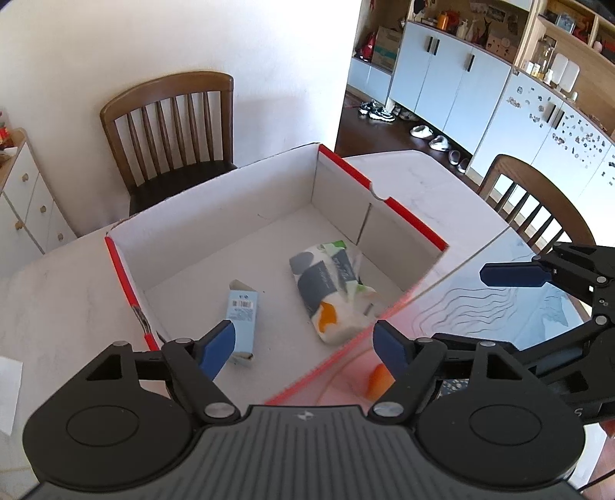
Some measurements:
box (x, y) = 215,215
